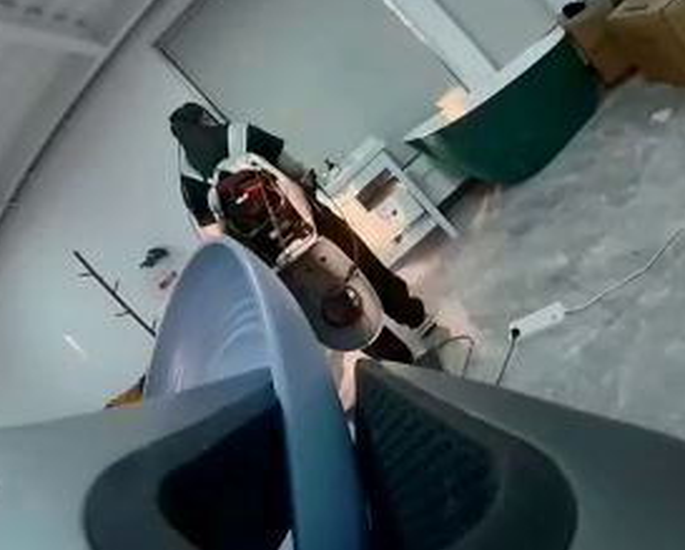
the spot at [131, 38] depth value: 241 cm
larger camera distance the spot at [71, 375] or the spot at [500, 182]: the spot at [71, 375]
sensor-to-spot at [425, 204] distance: 230 cm
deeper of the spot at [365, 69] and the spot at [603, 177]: the spot at [365, 69]
